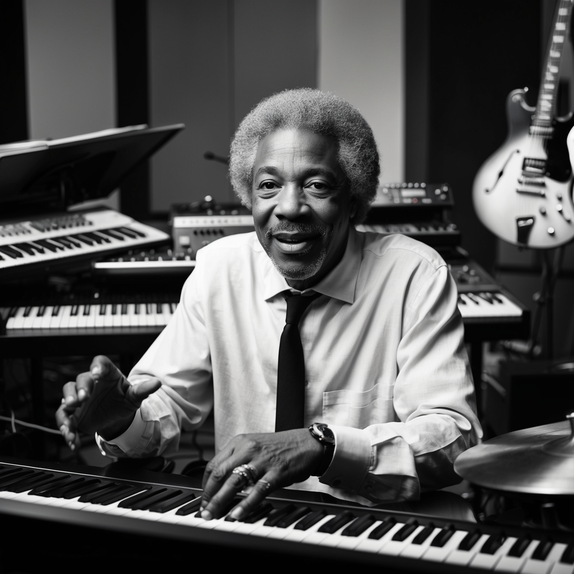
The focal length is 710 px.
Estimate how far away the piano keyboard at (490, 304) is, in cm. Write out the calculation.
Edge pixels: (459, 309), (521, 308)
Actual size ≈ 20.3 cm
Size in the image = √((521 - 459)² + (309 - 308)²) = 62 px
Depth = focal length · actual size / size in the image = 710 · 20.3 / 62 = 232.5 cm
